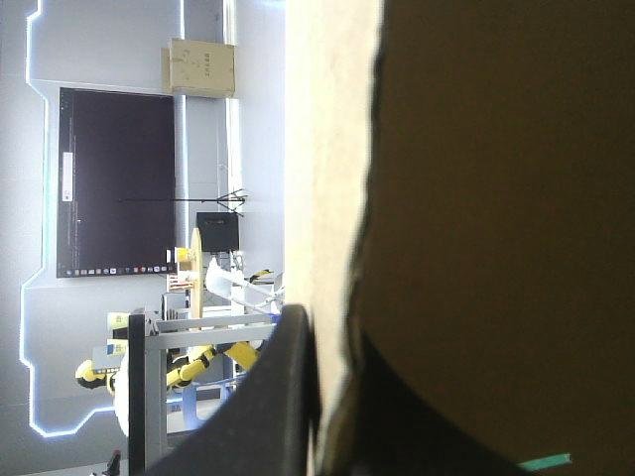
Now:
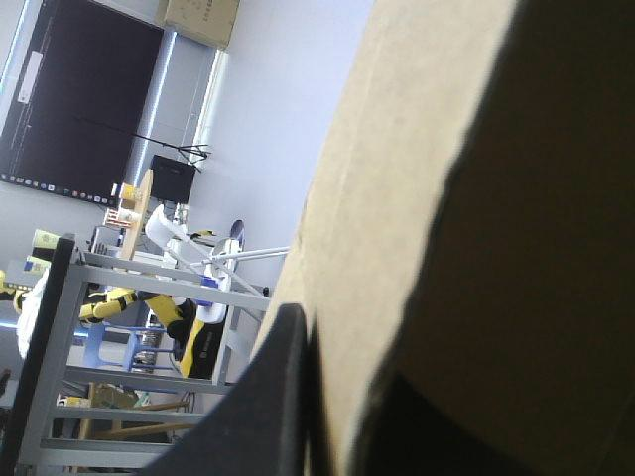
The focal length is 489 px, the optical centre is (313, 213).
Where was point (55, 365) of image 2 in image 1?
[156, 434]
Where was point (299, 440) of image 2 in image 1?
on the gripper
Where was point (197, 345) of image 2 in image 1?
hidden
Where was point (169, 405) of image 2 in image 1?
hidden
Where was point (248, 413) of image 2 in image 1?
on the gripper
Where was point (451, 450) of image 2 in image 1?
on the gripper
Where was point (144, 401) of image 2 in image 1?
hidden
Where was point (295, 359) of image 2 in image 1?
on the gripper
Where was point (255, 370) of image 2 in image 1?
on the gripper
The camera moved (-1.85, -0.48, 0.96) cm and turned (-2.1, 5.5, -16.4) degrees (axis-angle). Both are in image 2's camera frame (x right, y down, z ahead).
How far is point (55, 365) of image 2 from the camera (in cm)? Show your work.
Same point in image 1: (156, 434)
Lens distortion: small
Corrected for the turn = (156, 434) rotated by (2.1, -5.5, 16.4) degrees = (50, 361)
Parallax in x = 50 - 55 = -5 px, too small to triangulate
Depth: about 126.8 cm
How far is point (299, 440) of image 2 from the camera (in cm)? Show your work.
Same point in image 1: it moves with the camera, so can't triangulate
Depth: about 6.8 cm
